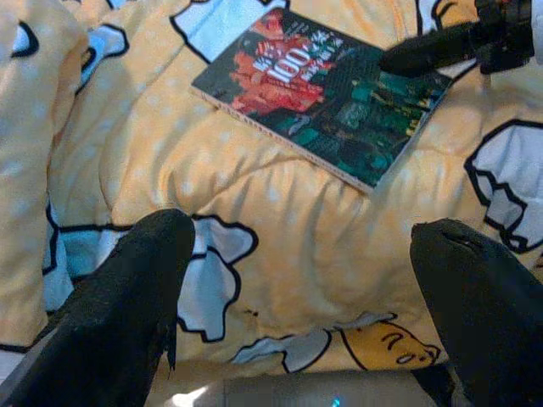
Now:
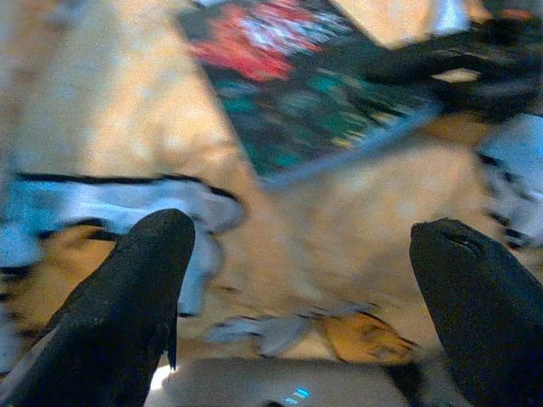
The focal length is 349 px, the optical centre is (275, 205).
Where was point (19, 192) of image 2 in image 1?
[57, 243]
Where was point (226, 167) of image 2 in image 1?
[235, 202]
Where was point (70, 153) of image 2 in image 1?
[100, 204]
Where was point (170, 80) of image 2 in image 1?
[179, 129]
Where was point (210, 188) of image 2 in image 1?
[222, 223]
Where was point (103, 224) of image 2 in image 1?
hidden
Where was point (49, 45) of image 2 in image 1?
[71, 109]
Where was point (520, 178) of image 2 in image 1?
[511, 183]
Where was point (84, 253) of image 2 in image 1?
hidden
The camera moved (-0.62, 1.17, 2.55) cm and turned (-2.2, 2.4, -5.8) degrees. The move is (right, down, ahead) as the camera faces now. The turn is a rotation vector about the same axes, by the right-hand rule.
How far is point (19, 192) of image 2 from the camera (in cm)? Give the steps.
Match in image 1: (57, 243)
Lens distortion: small
Without the rotation = (57, 243) rotated by (2.2, -2.4, 5.8) degrees = (35, 207)
Parallax in x = 35 - 19 = 16 px
Pixels from centre = 35 - 275 = -240 px
Depth = (focal length · move right - pixels from centre · move ahead) / parallax = (349 · (-0.62) - (-240) · 2.55) / 16 = (-216.38 - (-612)) / 16 = 395.62 / 16 = 24.7 cm
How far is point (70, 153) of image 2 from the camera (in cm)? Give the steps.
Match in image 1: (100, 204)
Lens distortion: small
Without the rotation = (100, 204) rotated by (2.2, -2.4, 5.8) degrees = (83, 172)
Parallax in y = 172 - 153 = 19 px
Pixels from centre = 172 - 205 = -33 px
Depth = (focal length · move down - pixels from centre · move ahead) / parallax = (349 · 1.17 - (-33) · 2.55) / 19 = (408.33 - (-84.15)) / 19 = 492.48 / 19 = 25.9 cm
